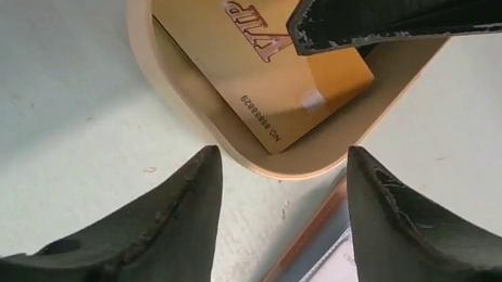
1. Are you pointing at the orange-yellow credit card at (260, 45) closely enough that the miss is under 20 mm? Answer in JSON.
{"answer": true}
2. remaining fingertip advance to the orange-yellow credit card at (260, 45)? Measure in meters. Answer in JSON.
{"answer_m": 0.050}
